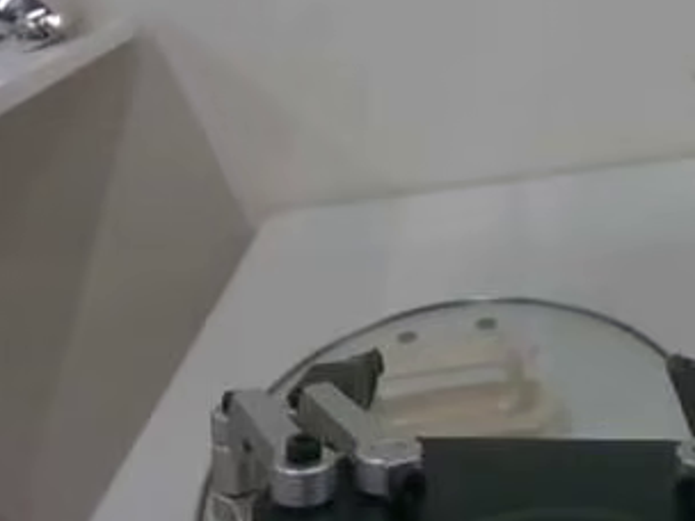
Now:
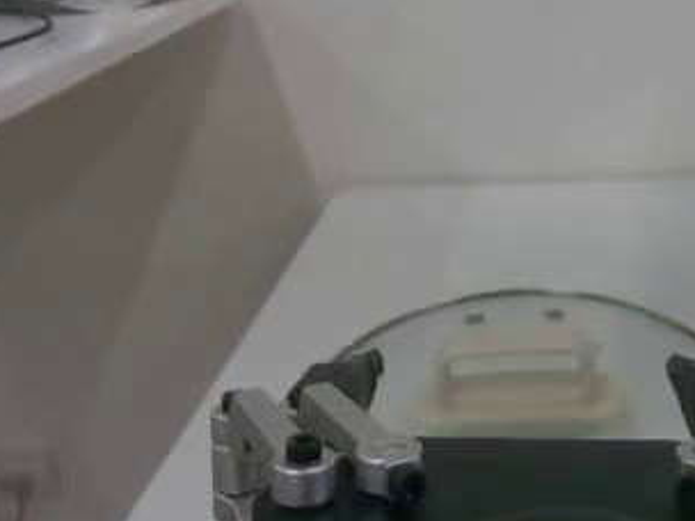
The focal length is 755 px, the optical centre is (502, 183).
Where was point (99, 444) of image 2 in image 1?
[50, 503]
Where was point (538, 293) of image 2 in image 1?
[469, 303]
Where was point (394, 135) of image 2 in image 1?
[319, 156]
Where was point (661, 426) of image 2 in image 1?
[599, 426]
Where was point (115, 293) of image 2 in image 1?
[48, 346]
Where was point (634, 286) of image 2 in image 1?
[568, 286]
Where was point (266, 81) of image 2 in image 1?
[181, 112]
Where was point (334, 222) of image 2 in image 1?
[265, 251]
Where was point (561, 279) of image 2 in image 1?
[495, 286]
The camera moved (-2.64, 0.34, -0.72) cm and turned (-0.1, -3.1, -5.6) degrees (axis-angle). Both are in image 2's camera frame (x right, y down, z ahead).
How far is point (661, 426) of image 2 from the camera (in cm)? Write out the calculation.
In image 1: (599, 426)
Lens distortion: small
Without the rotation = (599, 426) rotated by (0.1, 3.1, 5.6) degrees = (616, 437)
Parallax in x = 616 - 661 = -45 px
Pixels from centre = 616 - 502 = 114 px
Depth = (focal length · move right - pixels from centre · move ahead) / parallax = (755 · (-2.64) - 114 · (-0.72)) / (-45) = (-1993.2 - (-82.08)) / (-45) = -1911.12 / (-45) = 42.5 cm
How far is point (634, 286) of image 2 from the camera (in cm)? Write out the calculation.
In image 1: (568, 286)
Lens distortion: small
Without the rotation = (568, 286) rotated by (0.1, 3.1, 5.6) degrees = (599, 293)
Parallax in x = 599 - 634 = -35 px
Pixels from centre = 599 - 502 = 97 px
Depth = (focal length · move right - pixels from centre · move ahead) / parallax = (755 · (-2.64) - 97 · (-0.72)) / (-35) = (-1993.2 - (-69.84)) / (-35) = -1923.36 / (-35) = 55.0 cm
